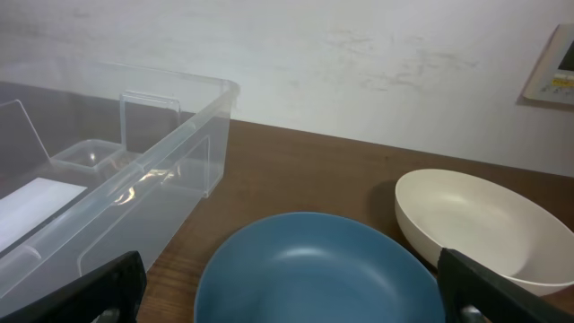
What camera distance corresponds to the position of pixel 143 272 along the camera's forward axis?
9.7 centimetres

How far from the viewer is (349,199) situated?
0.429m

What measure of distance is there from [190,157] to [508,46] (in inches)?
21.37

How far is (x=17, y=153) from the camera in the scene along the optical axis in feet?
1.179

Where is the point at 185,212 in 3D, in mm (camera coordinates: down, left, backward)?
(60, 115, -337)

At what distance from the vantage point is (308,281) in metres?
0.296

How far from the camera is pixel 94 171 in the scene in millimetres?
413

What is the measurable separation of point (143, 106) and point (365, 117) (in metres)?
0.405

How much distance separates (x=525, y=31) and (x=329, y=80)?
324 millimetres

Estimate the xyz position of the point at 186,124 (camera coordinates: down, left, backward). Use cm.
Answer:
(-3.3, 8.8, -26.4)

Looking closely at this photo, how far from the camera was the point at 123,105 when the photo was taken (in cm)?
43.4

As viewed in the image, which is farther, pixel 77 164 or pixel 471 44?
pixel 471 44

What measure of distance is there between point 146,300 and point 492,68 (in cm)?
61.6

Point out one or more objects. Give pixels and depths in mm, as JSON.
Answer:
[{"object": "blue plate", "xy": [313, 268], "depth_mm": 309}]

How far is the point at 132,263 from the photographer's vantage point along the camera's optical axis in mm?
90

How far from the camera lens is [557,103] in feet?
1.673

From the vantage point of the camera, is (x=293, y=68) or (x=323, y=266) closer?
(x=323, y=266)

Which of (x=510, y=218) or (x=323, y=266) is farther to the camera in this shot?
(x=510, y=218)
